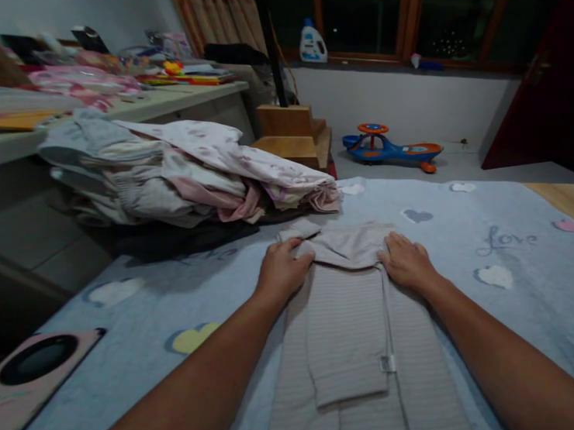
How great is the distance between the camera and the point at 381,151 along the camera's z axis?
5.998ft

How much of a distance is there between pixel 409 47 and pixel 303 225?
2112 millimetres

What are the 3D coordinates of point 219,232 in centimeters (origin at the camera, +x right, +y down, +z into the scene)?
(-11.8, 4.2, 55.0)

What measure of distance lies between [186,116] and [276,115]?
0.270 meters

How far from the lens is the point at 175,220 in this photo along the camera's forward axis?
46.9cm

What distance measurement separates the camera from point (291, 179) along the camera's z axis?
516 mm

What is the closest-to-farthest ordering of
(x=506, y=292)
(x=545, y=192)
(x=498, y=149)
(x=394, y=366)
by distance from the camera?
1. (x=394, y=366)
2. (x=506, y=292)
3. (x=545, y=192)
4. (x=498, y=149)

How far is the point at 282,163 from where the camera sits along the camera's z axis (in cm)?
52.9

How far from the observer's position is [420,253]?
1.302 feet

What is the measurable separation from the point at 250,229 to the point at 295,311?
25.8cm

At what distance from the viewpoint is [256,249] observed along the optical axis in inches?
20.86

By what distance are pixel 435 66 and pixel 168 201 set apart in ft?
7.601

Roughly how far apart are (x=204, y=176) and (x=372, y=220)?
1.119 ft

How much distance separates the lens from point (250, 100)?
4.303ft

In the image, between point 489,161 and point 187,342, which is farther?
point 489,161

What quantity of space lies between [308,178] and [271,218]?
0.139 meters

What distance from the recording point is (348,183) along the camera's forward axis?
0.709 metres

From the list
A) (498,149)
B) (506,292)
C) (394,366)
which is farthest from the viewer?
(498,149)

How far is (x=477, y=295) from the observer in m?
0.325

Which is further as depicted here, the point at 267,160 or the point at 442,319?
the point at 267,160

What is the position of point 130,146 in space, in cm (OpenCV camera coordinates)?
(-21.8, -14.0, 46.4)

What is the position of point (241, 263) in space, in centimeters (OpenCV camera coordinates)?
(-7.2, 11.4, 50.4)

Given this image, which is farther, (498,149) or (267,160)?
(498,149)
